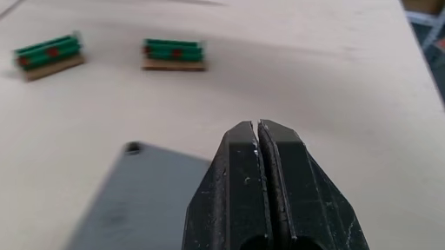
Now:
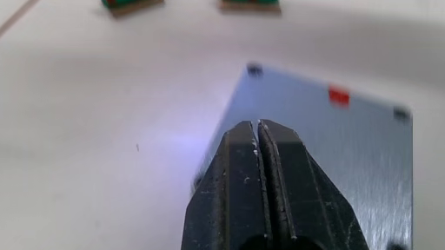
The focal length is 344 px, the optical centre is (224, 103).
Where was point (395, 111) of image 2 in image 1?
hidden
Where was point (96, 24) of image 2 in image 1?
[7, 88]
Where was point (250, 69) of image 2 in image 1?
[130, 149]
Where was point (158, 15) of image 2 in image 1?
[77, 74]
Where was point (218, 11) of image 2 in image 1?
[141, 69]
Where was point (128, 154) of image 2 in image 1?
[17, 235]
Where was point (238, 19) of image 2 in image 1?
[159, 78]
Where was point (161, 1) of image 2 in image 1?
[80, 60]
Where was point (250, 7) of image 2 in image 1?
[173, 64]
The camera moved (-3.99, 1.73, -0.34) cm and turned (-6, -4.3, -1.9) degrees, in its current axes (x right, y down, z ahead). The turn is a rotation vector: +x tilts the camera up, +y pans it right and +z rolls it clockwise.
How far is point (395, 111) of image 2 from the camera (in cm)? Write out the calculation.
Match in image 1: hidden, so can't triangulate
Estimated depth ~ 14.4 cm
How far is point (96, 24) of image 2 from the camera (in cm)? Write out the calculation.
Match in image 1: (7, 88)
Lens distortion: small
Corrected for the turn = (7, 88) rotated by (6, 4.3, 1.9) degrees = (41, 46)
Disparity in x = 41 - 96 = -55 px
Pixels from centre = 41 - 224 = -183 px
Depth = (focal length * move right - pixels from centre * move ahead) / disparity = (344 * (-3.99) - (-183) * (-0.34)) / (-55) = (-1372.56 - 62.22) / (-55) = -1434.78 / (-55) = 26.1 cm
